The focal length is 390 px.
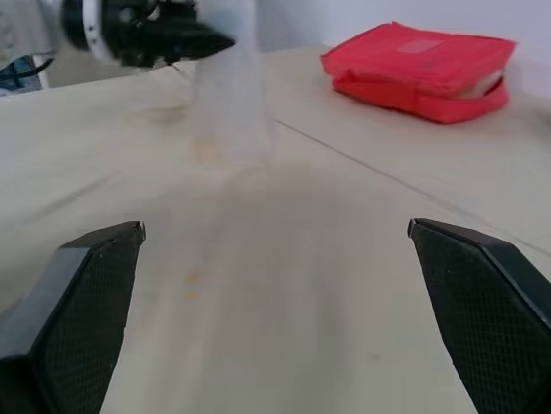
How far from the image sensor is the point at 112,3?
299 mm

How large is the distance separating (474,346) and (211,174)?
332 mm

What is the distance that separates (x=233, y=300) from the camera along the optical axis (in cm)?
24.3

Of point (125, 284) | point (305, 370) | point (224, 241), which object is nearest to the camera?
point (125, 284)

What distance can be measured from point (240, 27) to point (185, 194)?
15.2 centimetres

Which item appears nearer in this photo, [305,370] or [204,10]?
[305,370]

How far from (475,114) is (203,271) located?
42.3 centimetres

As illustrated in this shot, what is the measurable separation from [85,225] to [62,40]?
15.6cm

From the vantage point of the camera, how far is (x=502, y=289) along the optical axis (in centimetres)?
6.7

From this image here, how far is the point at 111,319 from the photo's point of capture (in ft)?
0.25

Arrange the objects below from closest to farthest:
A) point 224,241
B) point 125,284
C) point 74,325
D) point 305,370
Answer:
point 74,325
point 125,284
point 305,370
point 224,241

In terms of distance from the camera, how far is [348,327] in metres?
0.23

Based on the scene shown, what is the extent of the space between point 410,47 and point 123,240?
58.0 cm

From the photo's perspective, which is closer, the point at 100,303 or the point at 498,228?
the point at 100,303

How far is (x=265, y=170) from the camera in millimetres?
394

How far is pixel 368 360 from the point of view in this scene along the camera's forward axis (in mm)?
206

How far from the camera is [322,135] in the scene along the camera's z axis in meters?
0.47

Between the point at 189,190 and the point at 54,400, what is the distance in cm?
30.9

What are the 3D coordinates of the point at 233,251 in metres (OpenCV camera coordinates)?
(-0.031, 0.033, 0.283)

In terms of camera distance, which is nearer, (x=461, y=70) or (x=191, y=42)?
(x=191, y=42)

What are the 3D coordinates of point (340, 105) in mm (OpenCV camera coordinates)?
(94, -145, 559)

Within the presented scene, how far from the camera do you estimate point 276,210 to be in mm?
332

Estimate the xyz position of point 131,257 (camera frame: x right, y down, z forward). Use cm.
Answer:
(-3.4, 1.2, 9.0)
